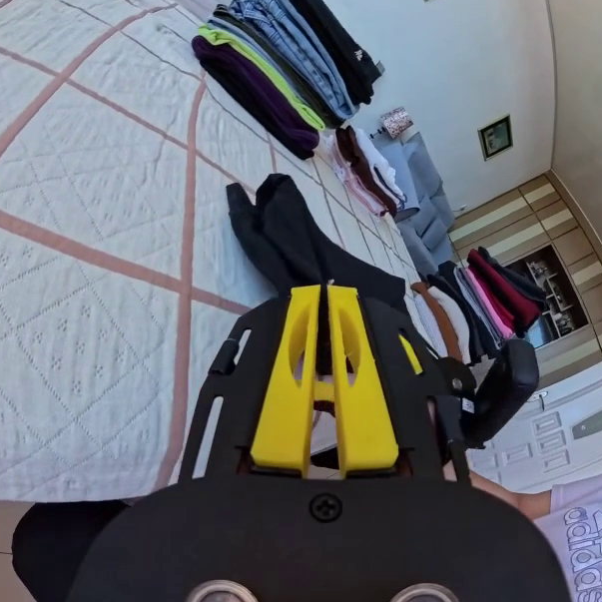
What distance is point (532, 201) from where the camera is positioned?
3538 millimetres

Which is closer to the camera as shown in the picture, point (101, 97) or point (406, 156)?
point (101, 97)

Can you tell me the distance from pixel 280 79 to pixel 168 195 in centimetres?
52.2

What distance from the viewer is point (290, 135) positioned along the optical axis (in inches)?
26.88

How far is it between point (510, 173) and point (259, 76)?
473.7cm

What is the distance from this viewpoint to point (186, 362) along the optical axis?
0.790ft

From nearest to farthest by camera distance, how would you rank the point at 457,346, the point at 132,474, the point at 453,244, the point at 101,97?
the point at 132,474
the point at 101,97
the point at 457,346
the point at 453,244

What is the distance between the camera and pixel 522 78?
1963 mm

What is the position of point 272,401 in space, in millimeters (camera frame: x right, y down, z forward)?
(-8, 28, 76)

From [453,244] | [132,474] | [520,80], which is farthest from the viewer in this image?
[453,244]

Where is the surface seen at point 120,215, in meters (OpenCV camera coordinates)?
(-0.174, -0.080, 0.228)

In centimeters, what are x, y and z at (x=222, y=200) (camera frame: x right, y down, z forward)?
(-11.2, -14.0, 36.8)

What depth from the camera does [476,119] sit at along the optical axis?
257.9 cm

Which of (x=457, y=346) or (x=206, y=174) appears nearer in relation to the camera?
(x=206, y=174)

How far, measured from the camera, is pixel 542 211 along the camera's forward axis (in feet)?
11.194

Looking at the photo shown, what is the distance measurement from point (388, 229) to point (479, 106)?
280.2 centimetres

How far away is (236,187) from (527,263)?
5036 mm

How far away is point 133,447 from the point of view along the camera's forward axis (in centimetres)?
18.8

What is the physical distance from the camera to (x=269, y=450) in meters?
0.065

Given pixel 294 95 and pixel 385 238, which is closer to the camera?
pixel 294 95

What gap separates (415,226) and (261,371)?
150.20 inches

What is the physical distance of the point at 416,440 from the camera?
2.49 inches

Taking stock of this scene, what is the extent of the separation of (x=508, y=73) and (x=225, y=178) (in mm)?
3783
